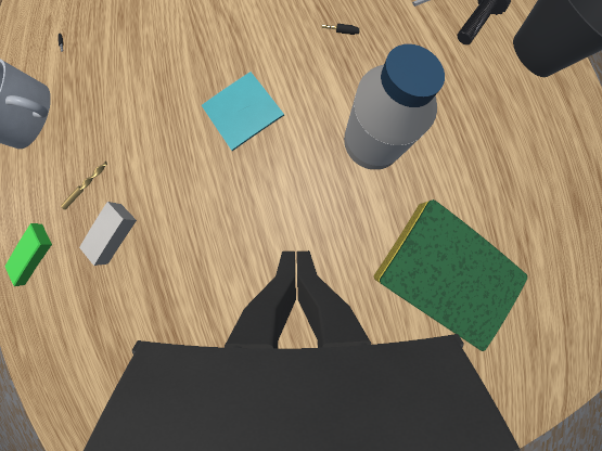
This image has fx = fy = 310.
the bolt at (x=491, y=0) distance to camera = 8.6 inches
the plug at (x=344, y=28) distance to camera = 9.5 inches
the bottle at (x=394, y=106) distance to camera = 5.7 inches
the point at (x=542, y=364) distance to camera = 9.0 inches
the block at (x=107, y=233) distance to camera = 9.0 inches
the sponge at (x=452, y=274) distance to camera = 8.2 inches
